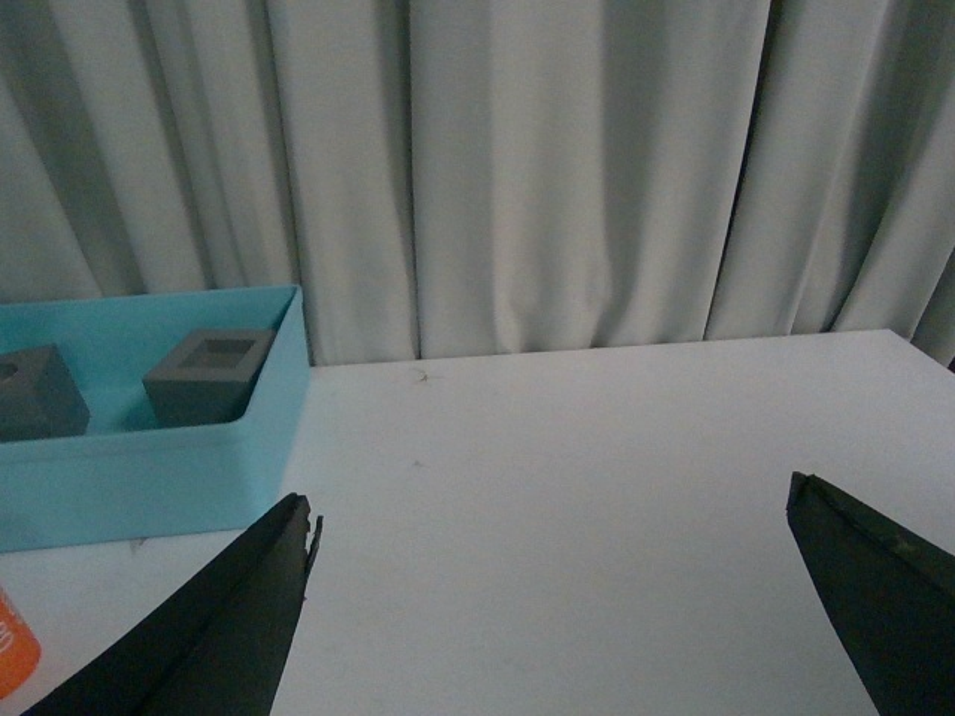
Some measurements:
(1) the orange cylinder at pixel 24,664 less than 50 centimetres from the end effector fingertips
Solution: Yes
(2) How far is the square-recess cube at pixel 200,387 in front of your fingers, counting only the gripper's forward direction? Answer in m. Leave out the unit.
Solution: 0.327
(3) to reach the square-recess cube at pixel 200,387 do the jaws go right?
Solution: No
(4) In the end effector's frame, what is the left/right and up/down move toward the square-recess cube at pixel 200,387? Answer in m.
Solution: left by 0.233, down by 0.184
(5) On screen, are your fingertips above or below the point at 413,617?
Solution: Above
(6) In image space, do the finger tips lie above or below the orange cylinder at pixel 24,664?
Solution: Above
